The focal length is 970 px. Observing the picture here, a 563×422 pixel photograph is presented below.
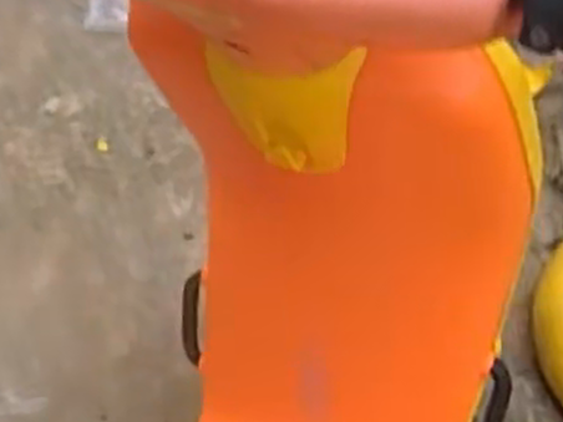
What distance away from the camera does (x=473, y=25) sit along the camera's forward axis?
17.30 inches

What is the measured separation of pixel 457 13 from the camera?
432 millimetres

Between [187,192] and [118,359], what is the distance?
1.077ft

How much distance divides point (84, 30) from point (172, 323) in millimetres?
665

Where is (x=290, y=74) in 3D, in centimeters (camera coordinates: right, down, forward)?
(0.5, -8.0, 58.4)

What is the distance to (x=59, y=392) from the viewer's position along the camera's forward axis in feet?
4.656

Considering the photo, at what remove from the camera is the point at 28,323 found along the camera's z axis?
149.1 centimetres

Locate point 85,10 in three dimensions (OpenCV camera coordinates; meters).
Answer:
(-0.371, -0.377, 1.834)

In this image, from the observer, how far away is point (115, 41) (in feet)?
5.961

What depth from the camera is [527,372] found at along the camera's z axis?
152.5cm

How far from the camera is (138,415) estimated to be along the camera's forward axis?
55.29 inches

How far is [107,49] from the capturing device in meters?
1.816

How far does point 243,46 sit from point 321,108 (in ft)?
0.347

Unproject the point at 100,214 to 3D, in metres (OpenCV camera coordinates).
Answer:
(-0.305, 0.006, 1.613)

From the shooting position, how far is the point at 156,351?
4.711 feet

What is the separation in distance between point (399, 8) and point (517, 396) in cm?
117.6
